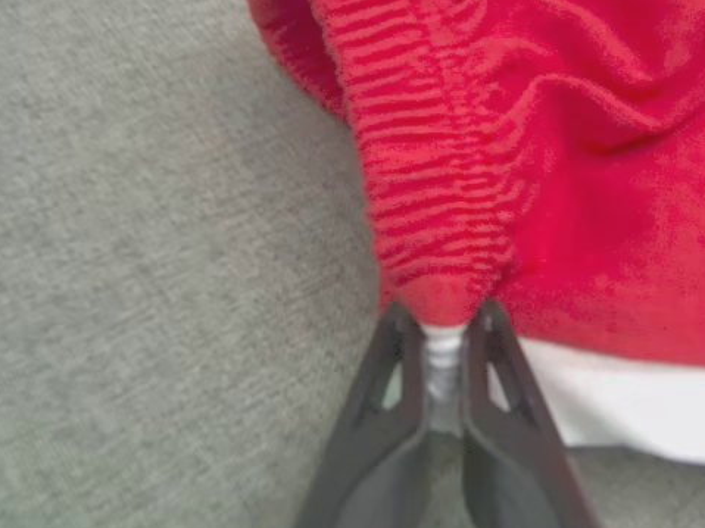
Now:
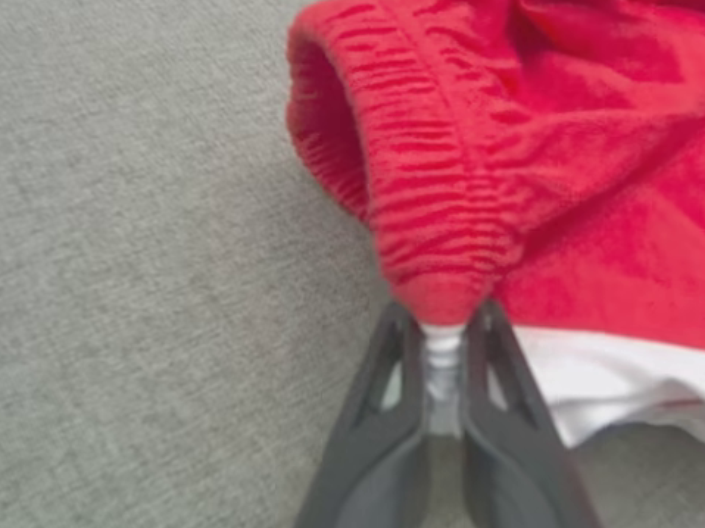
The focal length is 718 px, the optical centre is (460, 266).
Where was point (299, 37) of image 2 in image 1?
out of view
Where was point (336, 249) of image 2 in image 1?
[299, 201]
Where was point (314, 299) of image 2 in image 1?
[272, 266]
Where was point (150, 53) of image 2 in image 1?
out of view
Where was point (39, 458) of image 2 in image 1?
out of view
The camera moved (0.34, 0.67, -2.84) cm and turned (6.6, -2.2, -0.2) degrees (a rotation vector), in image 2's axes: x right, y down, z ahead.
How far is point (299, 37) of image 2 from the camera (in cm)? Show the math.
Match in image 1: out of view, so can't triangulate
Depth: about 12.7 cm
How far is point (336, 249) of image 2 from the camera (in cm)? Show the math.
Match in image 1: (299, 201)
Lens distortion: small
Corrected for the turn = (299, 201) rotated by (-6.6, 2.2, 0.2) degrees = (328, 284)
Parallax in y = 284 - 249 = 35 px
Pixels from centre = 284 - 266 = 18 px
Depth = (focal length * move down - pixels from centre * move ahead) / parallax = (718 * 0.67 - 18 * (-2.84)) / 35 = (481.06 - (-51.12)) / 35 = 532.18 / 35 = 15.2 cm
